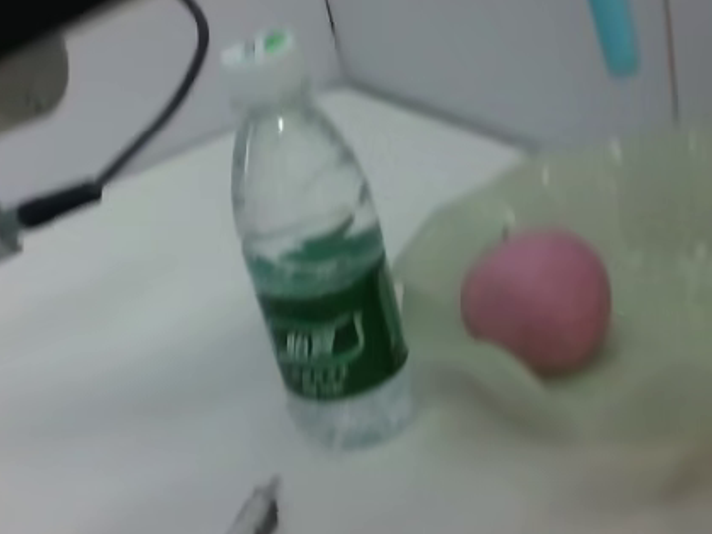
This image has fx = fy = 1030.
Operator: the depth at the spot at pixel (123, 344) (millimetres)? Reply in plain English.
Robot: Maybe 598 mm.
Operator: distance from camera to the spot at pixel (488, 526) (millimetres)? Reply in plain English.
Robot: Roughly 405 mm.
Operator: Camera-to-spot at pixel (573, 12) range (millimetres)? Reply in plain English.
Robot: Roughly 606 mm.
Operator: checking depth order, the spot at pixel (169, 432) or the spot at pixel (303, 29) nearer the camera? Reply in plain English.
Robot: It's the spot at pixel (169, 432).
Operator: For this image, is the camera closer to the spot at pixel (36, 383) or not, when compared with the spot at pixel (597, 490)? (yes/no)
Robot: no
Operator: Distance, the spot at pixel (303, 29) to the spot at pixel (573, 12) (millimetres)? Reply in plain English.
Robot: roughly 340 mm
